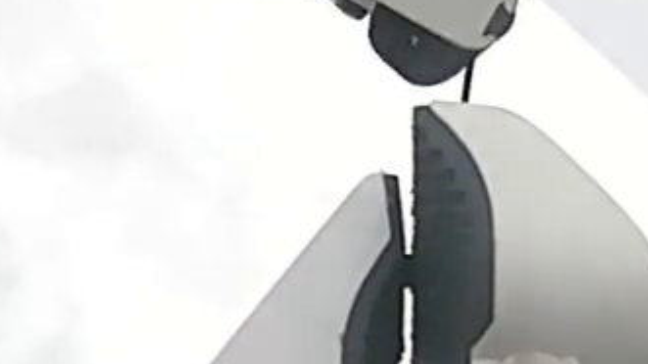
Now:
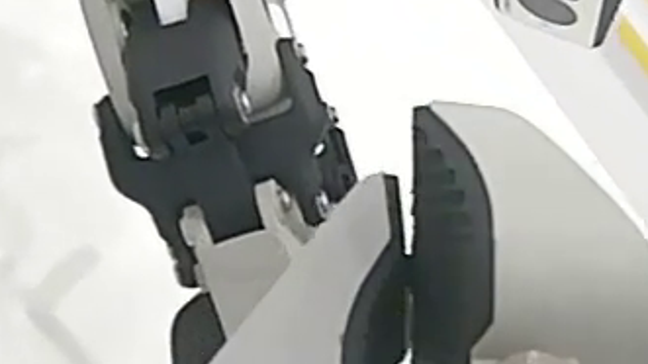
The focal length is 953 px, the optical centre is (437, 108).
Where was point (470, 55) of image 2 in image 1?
[552, 60]
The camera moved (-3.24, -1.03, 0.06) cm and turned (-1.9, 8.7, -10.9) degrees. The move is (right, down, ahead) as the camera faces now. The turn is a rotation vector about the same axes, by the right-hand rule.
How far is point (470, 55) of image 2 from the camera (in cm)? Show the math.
Same point in image 1: (552, 60)
Lens distortion: small
Without the rotation = (552, 60) rotated by (1.9, -8.7, 10.9) degrees = (418, 38)
Parallax in x = 418 − 470 = -52 px
Pixels from centre = 418 − 437 = -19 px
Depth = (focal length × move right − pixels from centre × move ahead) / parallax = (953 × (-3.24) − (-19) × 0.06) / (-52) = (-3087.72 − (-1.14)) / (-52) = -3086.58 / (-52) = 59.4 cm
